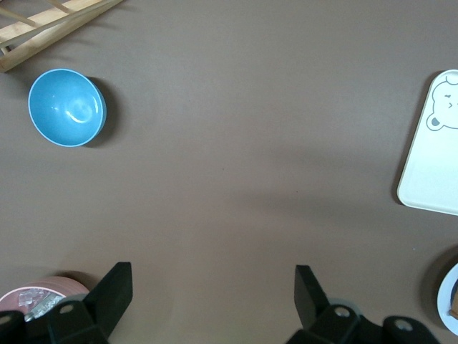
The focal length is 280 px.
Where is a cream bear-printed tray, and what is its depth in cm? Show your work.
Location: (428, 185)
Opposite edges: (427, 93), (427, 209)
Size in the image = 209 - 93 = 116 px
Physical size ≈ 23.1 cm
Depth = focal length × physical size / size in the image = 280 × 23.1 / 116 = 55.8 cm
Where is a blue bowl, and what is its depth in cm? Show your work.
Location: (67, 107)
Opposite edges: (40, 133), (91, 82)
Size in the image = √((91 - 40)² + (133 - 82)²) = 72 px
Physical size ≈ 13.0 cm
Depth = focal length × physical size / size in the image = 280 × 13.0 / 72 = 50.6 cm
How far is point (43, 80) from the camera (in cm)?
47.9
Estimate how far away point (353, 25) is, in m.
0.499
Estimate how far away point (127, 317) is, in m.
0.632
